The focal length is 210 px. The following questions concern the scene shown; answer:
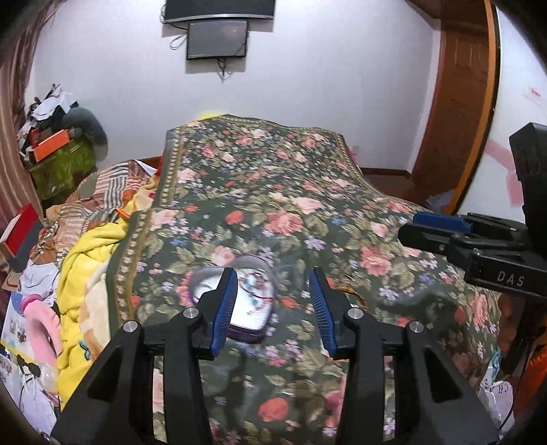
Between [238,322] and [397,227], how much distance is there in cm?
30.4

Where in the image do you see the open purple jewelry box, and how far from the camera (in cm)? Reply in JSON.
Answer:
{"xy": [248, 308], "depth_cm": 21.1}

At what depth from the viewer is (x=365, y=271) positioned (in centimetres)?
29.0

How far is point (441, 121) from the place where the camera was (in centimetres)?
136.9

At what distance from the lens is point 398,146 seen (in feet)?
6.07

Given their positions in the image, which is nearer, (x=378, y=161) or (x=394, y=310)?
(x=394, y=310)

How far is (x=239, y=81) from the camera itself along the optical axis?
3.991ft

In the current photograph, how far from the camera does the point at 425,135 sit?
162.7 cm

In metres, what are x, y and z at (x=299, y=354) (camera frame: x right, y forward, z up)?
(0.027, 0.193, -0.144)

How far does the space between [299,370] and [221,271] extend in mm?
143

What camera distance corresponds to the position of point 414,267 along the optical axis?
0.856 ft

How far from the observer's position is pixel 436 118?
1.43 meters

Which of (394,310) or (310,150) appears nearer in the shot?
(394,310)

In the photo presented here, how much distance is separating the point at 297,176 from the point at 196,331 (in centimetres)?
50.7

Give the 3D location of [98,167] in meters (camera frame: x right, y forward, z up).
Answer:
(-1.459, 1.251, 0.444)

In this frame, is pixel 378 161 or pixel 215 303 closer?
pixel 215 303

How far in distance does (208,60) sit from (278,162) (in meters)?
1.06

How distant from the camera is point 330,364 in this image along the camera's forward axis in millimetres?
181
